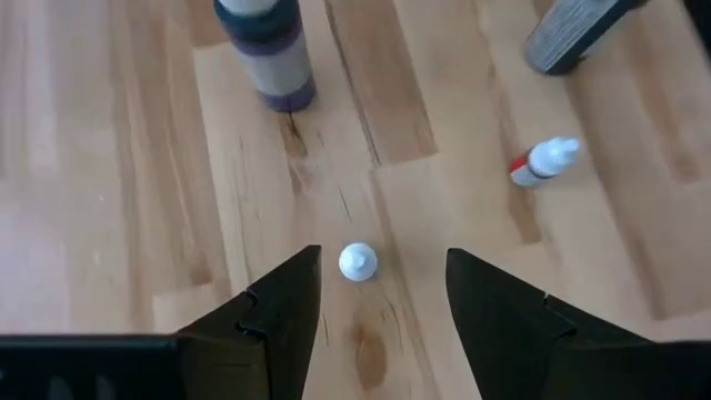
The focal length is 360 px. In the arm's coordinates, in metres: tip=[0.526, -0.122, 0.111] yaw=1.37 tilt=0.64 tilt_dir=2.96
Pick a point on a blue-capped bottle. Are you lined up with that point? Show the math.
Blue-capped bottle: pixel (260, 21)
Spot straight below the gripper: (379, 286)
Gap right in the image ≈ -0.049 m
Gap up in the image ≈ 0.096 m
Image right, in the arm's axes = (cos(yaw), sin(yaw)) = (cos(1.37), sin(1.37)) = (0.199, 0.980)
Image up, in the arm's axes = (-sin(yaw), cos(yaw)) = (-0.980, 0.199)
Move = gap right × image right + gap up × image up = -0.049 × (0.199, 0.980) + 0.096 × (-0.980, 0.199) = (-0.104, -0.029) m
Target = tip + move = (0.526, -0.122) + (-0.104, -0.029) = (0.422, -0.151) m
Length of the move = √((-0.104)² + (-0.029)²) = 0.108 m
Lined up (within 0.02 m)? 0.108 ≥ 0.02, so no
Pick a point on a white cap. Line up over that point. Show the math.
White cap: pixel (359, 259)
Spot straight below the gripper: (379, 286)
Gap right in the image ≈ -0.011 m
Gap up in the image ≈ 0.009 m
Image right, in the arm's axes = (cos(yaw), sin(yaw)) = (cos(1.37), sin(1.37)) = (0.199, 0.980)
Image up, in the arm's axes = (-sin(yaw), cos(yaw)) = (-0.980, 0.199)
Move = gap right × image right + gap up × image up = -0.011 × (0.199, 0.980) + 0.009 × (-0.980, 0.199) = (-0.011, -0.009) m
Target = tip + move = (0.526, -0.122) + (-0.011, -0.009) = (0.515, -0.131) m
Length of the move = √((-0.011)² + (-0.009)²) = 0.014 m
Lined up to begin with (within 0.02 m)? 0.014 < 0.02, so yes
